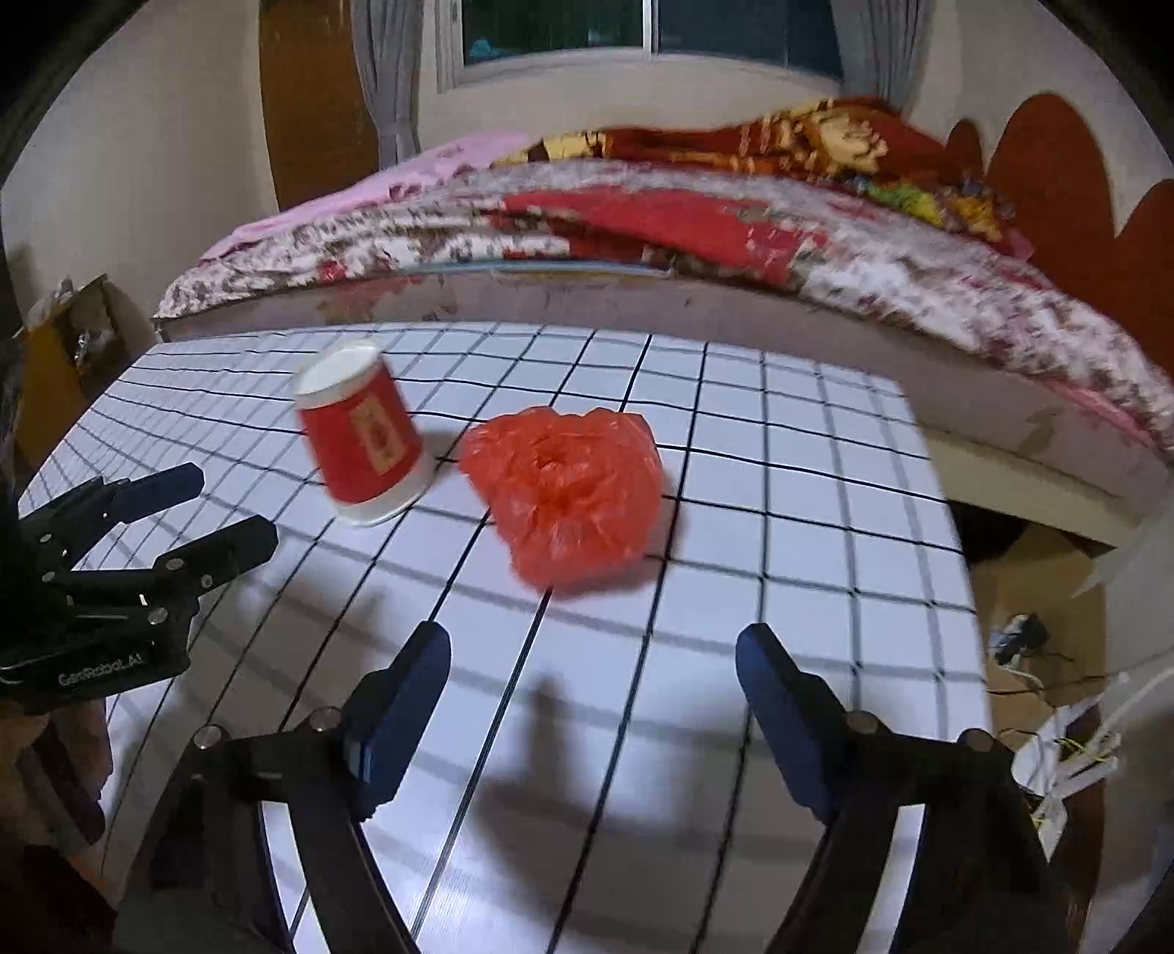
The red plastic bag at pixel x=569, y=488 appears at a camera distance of 0.17 meters.
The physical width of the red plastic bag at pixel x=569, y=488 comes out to 0.07 meters.
